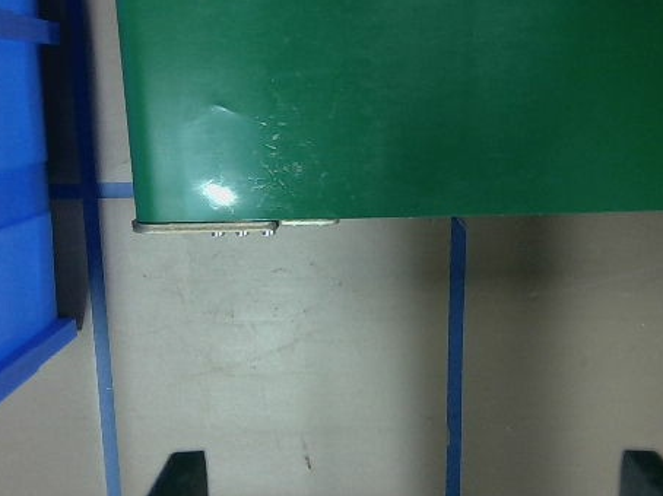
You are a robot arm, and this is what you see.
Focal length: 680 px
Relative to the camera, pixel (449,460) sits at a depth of 0.479 m.
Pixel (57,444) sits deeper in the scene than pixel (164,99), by 0.130 m.
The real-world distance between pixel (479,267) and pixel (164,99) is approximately 0.225 m.
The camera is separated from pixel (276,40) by 0.353 m.
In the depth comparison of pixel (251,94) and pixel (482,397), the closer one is pixel (251,94).
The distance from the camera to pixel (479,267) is 0.446 m.
